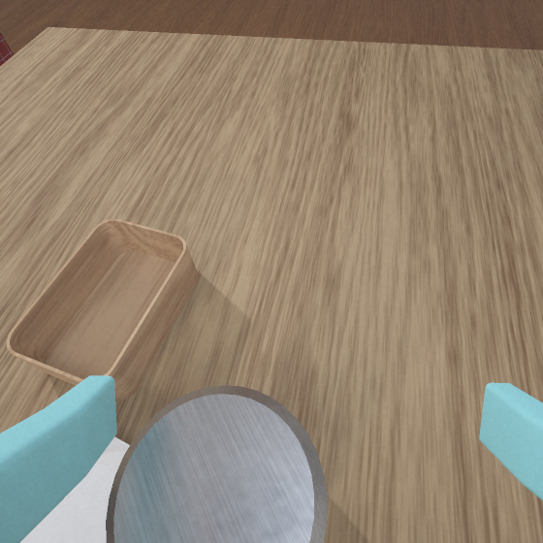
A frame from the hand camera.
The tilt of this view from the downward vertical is 34°.
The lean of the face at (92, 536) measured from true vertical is 90°.
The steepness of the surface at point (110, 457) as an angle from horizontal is 32°.
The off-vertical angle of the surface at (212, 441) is 90°.
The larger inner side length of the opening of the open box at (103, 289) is 113 mm.
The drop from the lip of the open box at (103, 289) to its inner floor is 39 mm.
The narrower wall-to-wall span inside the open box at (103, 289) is 75 mm.
